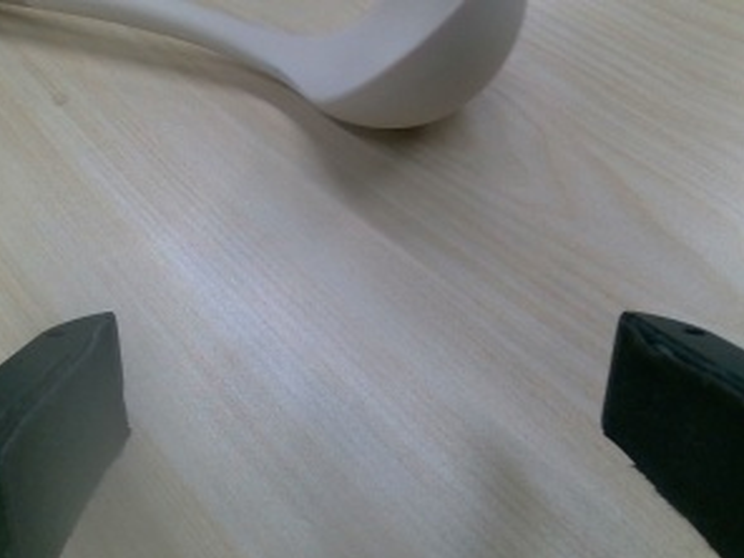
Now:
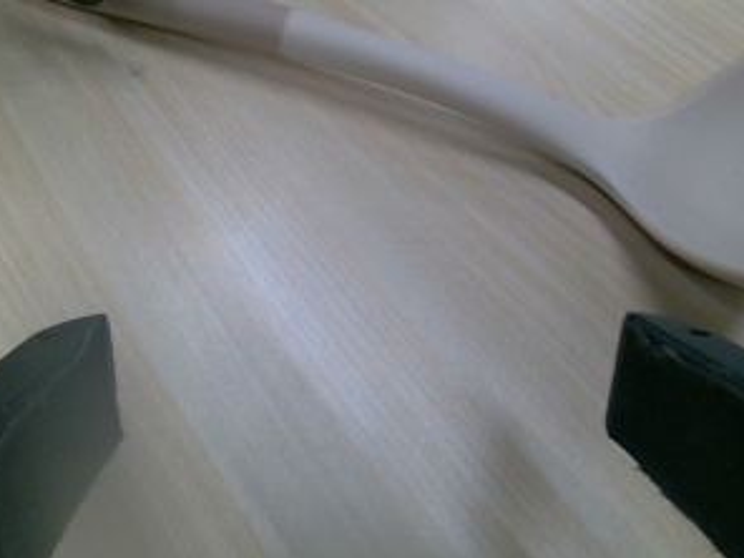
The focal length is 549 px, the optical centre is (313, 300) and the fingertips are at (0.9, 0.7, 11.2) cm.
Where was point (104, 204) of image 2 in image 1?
[36, 224]
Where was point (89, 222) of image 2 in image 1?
[23, 241]
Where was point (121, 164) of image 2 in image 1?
[50, 186]
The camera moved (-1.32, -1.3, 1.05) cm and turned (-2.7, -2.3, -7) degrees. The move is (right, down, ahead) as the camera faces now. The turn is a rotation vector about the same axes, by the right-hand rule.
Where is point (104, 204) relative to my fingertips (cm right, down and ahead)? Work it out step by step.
Match in image 1: (36, 224)
Lens distortion: small
Corrected for the turn = (36, 224) rotated by (2.7, 2.3, 7) degrees = (73, 168)
Disparity in y = 168 - 204 = -36 px
Pixels from centre = 168 - 300 = -132 px
Depth = (focal length * move down - pixels from centre * move ahead) / disparity = (549 * (-1.3) - (-132) * 1.05) / (-36) = (-713.7 - (-138.6)) / (-36) = -575.1 / (-36) = 16.0 cm
Right of the camera = (x - centre x) * depth / focal length = (104 - 313) * 16.0 / 549 = -6.1 cm
Down from the camera = (y - centre y) * depth / focal length = (204 - 300) * 16.0 / 549 = -2.8 cm
Offset = (right, down, depth) - fingertips = (-6.1, -2.8, 16.0) - (0.9, 0.7, 11.2) = (-7.0, -3.5, 4.8) cm
Between the fingers? no
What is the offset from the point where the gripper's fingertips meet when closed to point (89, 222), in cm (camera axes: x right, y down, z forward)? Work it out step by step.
Match in image 1: (23, 241)
Lens distortion: small
Corrected for the turn = (23, 241) rotated by (2.7, 2.3, 7) degrees = (59, 183)
Disparity in y = 183 - 222 = -39 px
Pixels from centre = 183 - 300 = -117 px
Depth = (focal length * move down - pixels from centre * move ahead) / disparity = (549 * (-1.3) - (-117) * 1.05) / (-39) = (-713.7 - (-122.85)) / (-39) = -590.85 / (-39) = 15.2 cm
Right of the camera = (x - centre x) * depth / focal length = (89 - 313) * 15.2 / 549 = -6.2 cm
Down from the camera = (y - centre y) * depth / focal length = (222 - 300) * 15.2 / 549 = -2.2 cm
Offset = (right, down, depth) - fingertips = (-6.2, -2.2, 15.2) - (0.9, 0.7, 11.2) = (-7.1, -2.9, 4.0) cm
Between the fingers? no
